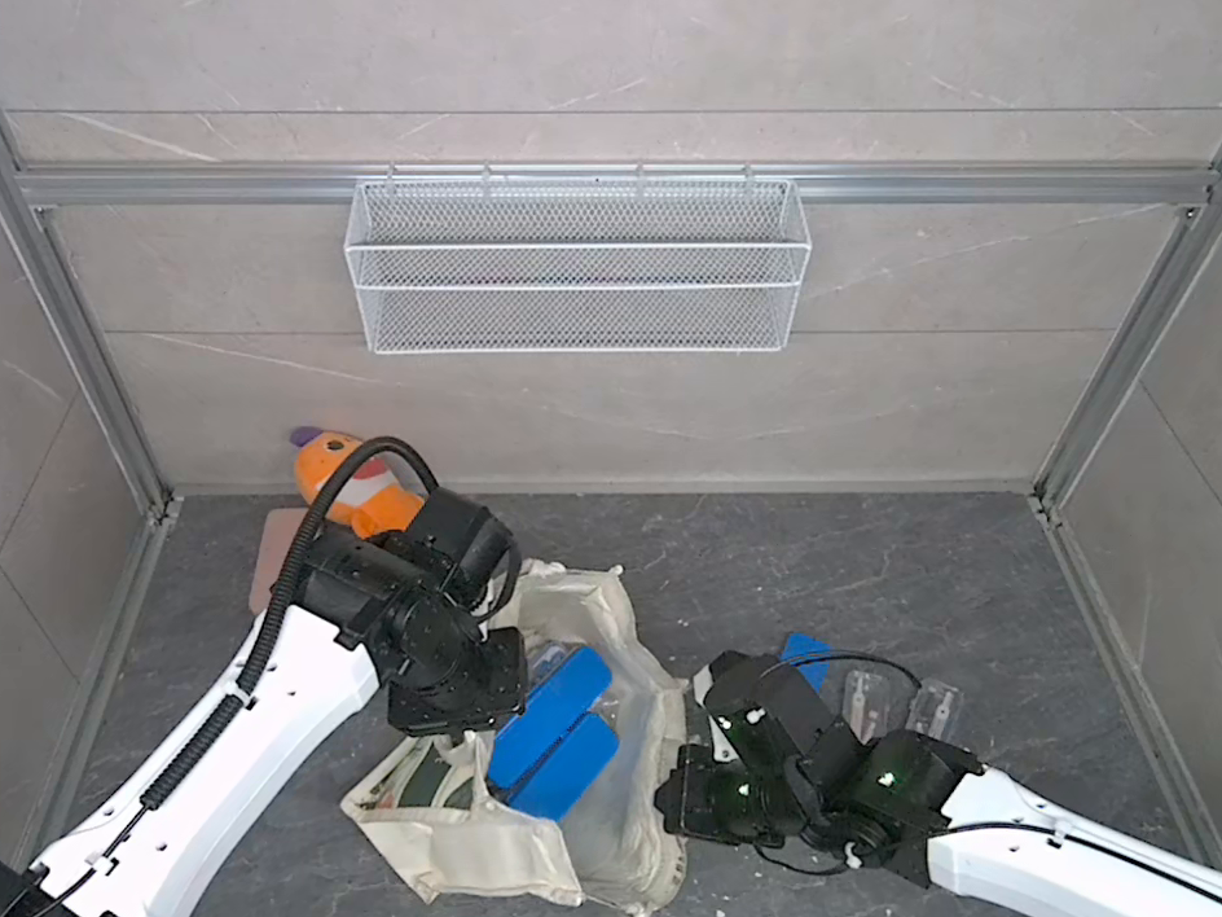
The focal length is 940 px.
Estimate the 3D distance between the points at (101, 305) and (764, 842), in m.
0.912
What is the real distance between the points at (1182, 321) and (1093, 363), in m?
0.101
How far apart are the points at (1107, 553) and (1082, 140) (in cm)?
51.3
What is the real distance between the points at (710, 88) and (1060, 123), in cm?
34.4
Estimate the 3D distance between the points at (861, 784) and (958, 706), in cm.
50.9
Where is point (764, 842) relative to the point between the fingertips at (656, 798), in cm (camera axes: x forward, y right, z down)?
-7.5, 7.5, 1.6
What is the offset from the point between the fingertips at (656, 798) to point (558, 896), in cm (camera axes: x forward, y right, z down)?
-7.5, -8.3, 5.8
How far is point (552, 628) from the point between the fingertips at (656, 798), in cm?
24.5
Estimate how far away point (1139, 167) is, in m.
0.937
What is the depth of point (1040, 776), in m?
0.978
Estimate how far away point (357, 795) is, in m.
0.892
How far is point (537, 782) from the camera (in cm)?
90.1
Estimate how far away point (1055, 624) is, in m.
1.110
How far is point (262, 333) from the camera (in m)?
1.085
